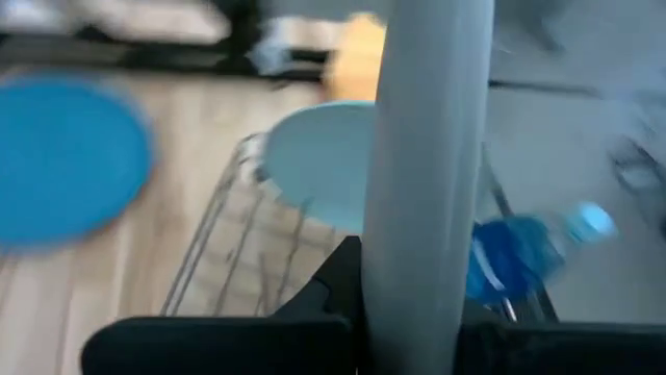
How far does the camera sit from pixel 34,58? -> About 52.1 centimetres.
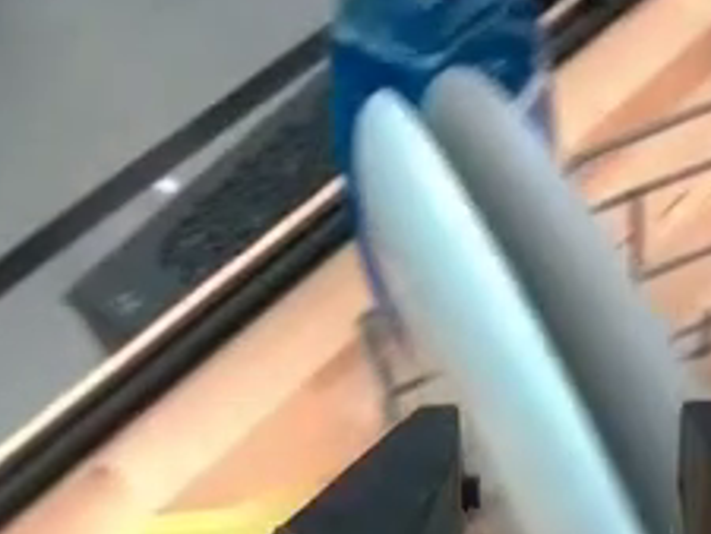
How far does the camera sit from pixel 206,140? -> About 180.2 centimetres.
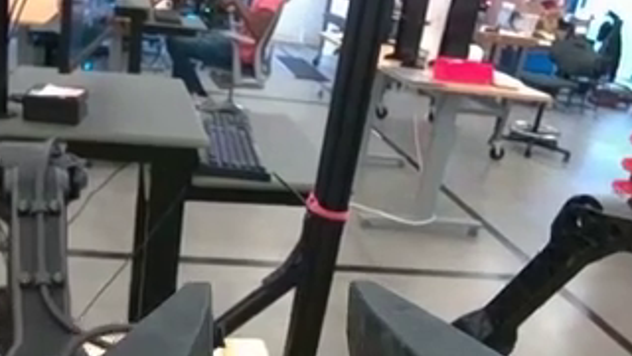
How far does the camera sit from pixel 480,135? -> About 611.1 centimetres.
